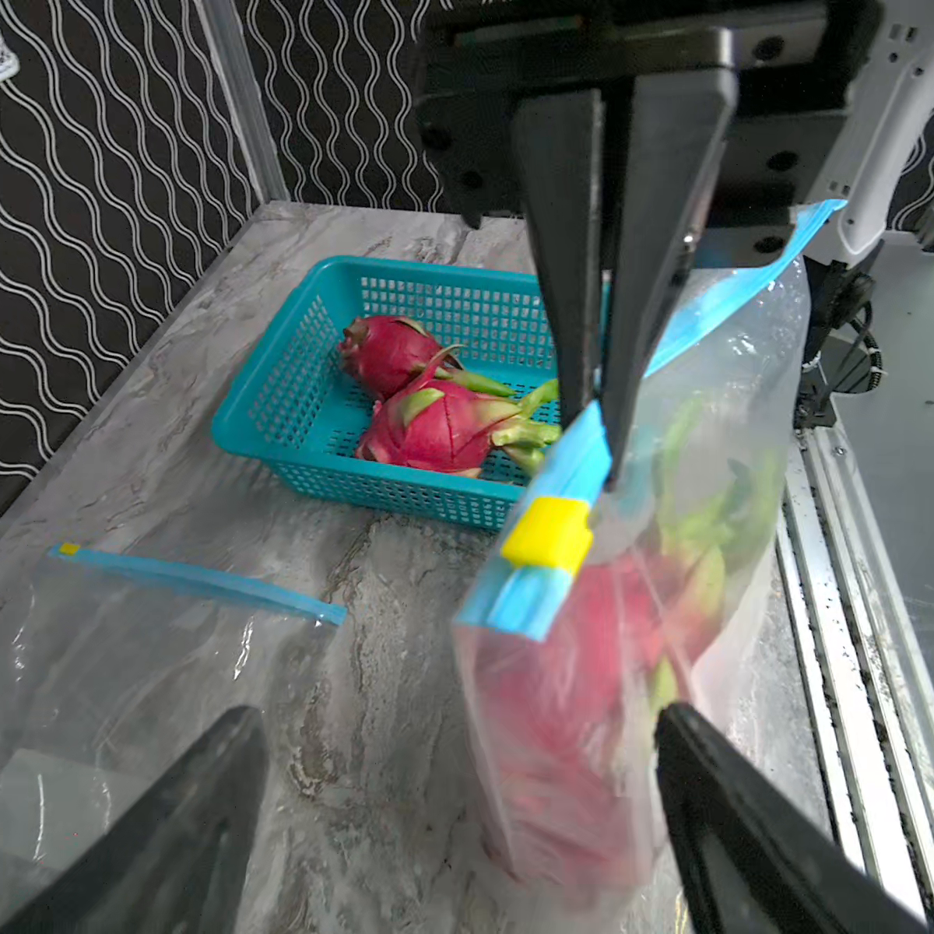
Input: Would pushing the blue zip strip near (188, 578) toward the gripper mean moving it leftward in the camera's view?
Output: no
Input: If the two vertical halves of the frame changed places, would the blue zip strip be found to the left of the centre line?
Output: no
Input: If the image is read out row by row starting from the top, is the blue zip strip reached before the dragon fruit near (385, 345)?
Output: no
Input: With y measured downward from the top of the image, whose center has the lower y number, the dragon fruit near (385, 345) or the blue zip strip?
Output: the dragon fruit
